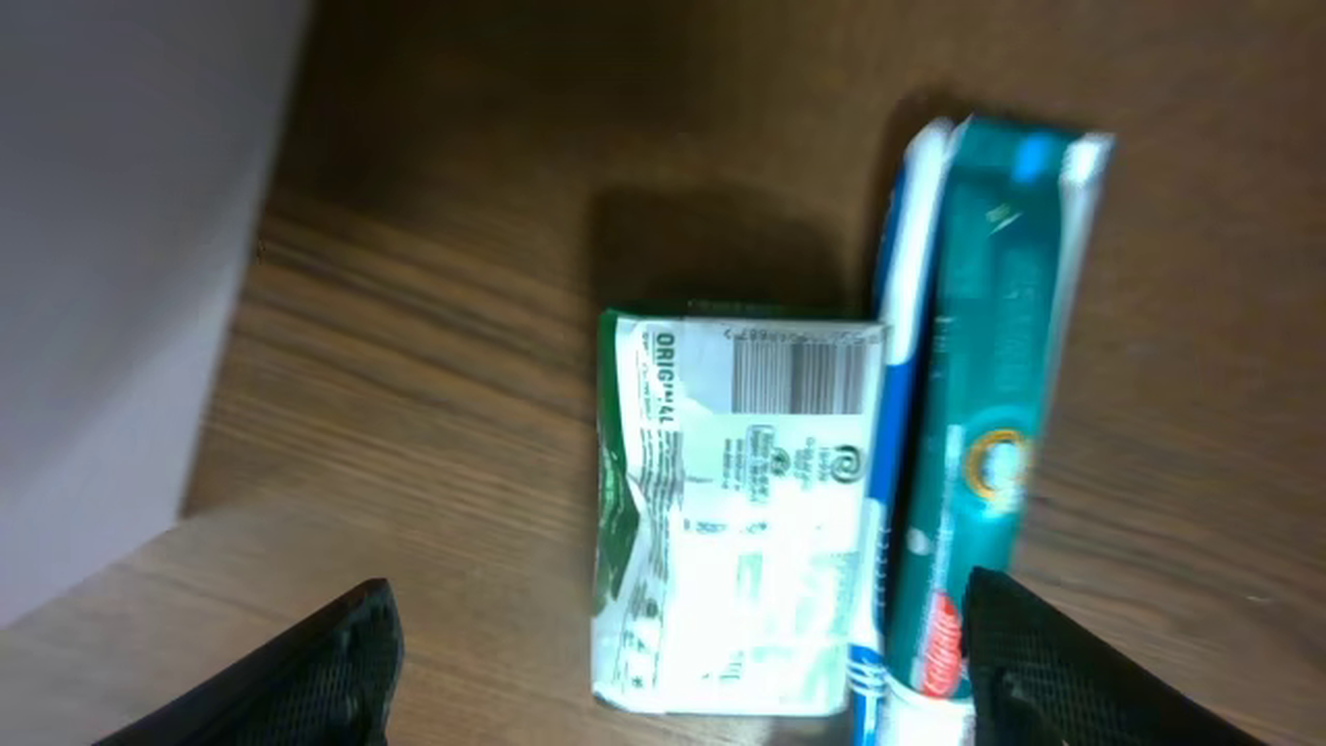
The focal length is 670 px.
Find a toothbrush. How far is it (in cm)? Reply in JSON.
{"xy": [908, 235], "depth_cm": 14.0}
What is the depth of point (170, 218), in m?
0.123
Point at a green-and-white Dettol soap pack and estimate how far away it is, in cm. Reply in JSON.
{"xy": [738, 396], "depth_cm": 12.5}
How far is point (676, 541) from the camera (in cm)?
13.2
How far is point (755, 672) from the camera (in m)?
0.139
